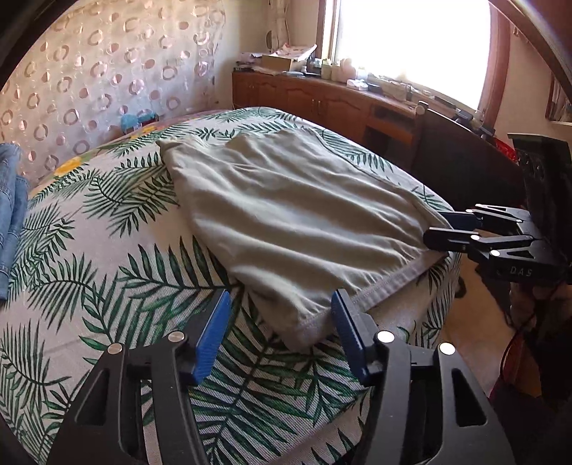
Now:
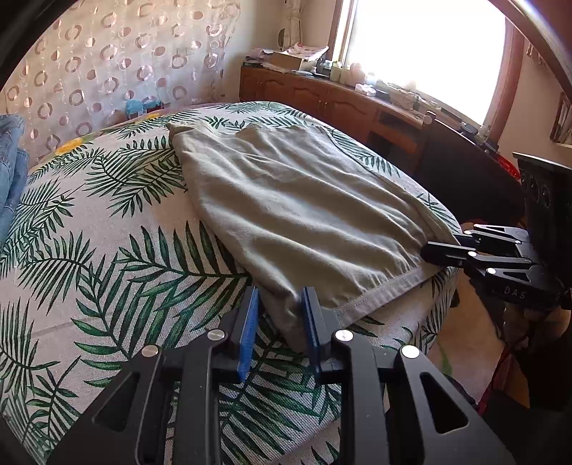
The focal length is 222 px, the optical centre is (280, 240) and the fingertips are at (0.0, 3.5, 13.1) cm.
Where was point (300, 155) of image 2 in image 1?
[289, 159]
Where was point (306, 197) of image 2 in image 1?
[295, 202]
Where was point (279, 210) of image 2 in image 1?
[269, 219]
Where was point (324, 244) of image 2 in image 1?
[315, 248]
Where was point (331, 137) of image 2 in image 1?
[321, 138]
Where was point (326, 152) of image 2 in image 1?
[315, 154]
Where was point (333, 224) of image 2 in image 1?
[323, 228]
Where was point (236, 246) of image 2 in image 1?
[227, 257]
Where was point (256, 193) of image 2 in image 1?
[246, 203]
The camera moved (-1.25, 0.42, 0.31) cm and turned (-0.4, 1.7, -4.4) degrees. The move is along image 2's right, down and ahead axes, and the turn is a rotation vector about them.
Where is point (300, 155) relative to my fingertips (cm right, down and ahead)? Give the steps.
In image 1: (289, 159)
Lens distortion: too large to triangulate
Depth by eye ≈ 24.1 cm
Right of the camera ≈ 2.3 cm
Down from the camera ≈ -9.8 cm
From the fingertips = (right, down, depth) - fingertips = (2.3, -9.8, 24.1) - (0.0, 3.5, 13.1) = (2.3, -13.3, 11.0) cm
Between the fingers? no
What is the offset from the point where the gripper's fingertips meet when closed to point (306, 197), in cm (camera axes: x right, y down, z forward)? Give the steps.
In image 1: (295, 202)
Lens distortion: small
Corrected for the turn = (295, 202) rotated by (0.4, -1.7, 4.4) degrees = (291, 201)
Shift in x = 291 - 306 = -15 px
Pixels from centre = 291 - 280 = 11 px
Depth = (focal length × move right - pixels from centre × move ahead) / shift = (222 × (-1.25) - 11 × 0.31) / (-15) = (-277.5 - 3.41) / (-15) = -280.91 / (-15) = 18.7 cm
Right of the camera = (x - centre x) × depth / focal length = (306 - 280) × 18.7 / 222 = 2.2 cm
Down from the camera = (y - centre y) × depth / focal length = (197 - 240) × 18.7 / 222 = -3.6 cm
From the fingertips = (right, down, depth) - fingertips = (2.2, -3.6, 18.7) - (0.0, 3.5, 13.1) = (2.2, -7.1, 5.6) cm
Between the fingers? no
